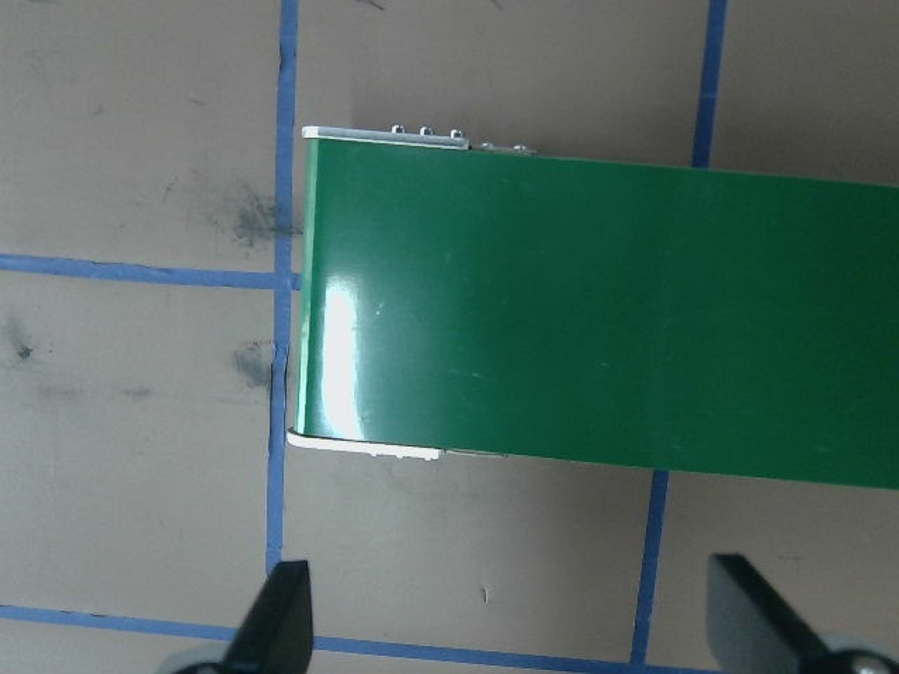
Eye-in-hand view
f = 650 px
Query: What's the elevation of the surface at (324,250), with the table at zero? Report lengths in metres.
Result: 0.069
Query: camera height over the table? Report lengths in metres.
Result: 0.391
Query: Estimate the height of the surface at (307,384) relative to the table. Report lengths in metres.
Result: 0.070
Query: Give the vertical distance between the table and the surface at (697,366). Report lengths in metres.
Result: 0.070
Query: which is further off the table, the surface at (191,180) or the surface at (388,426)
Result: surface at (388,426)
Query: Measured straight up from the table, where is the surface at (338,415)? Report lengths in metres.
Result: 0.071
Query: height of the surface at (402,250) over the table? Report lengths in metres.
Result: 0.070
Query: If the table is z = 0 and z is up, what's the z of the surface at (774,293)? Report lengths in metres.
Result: 0.069
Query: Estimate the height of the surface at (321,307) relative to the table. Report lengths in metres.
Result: 0.069
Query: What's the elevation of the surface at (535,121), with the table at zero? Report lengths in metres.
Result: 0.000
